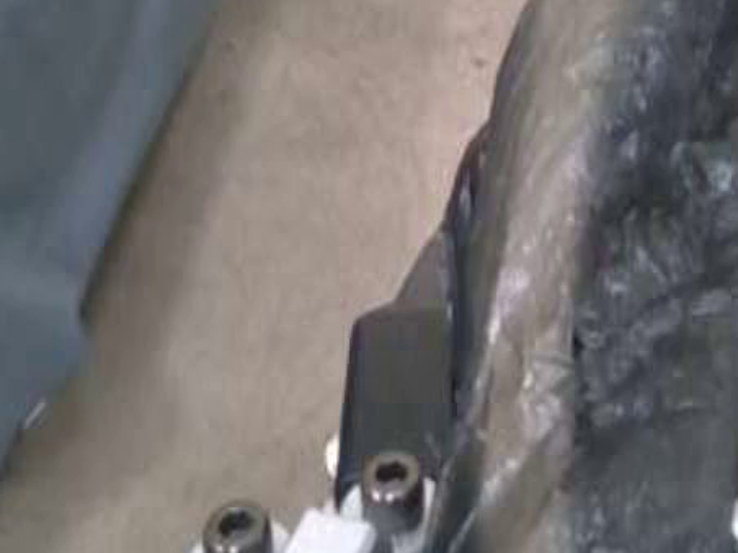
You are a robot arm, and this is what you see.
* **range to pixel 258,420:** 25.6 in
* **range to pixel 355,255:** 29.5 in
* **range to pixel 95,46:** 22.4 in
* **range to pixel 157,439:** 25.2 in
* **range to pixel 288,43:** 36.8 in
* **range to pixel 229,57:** 36.1 in
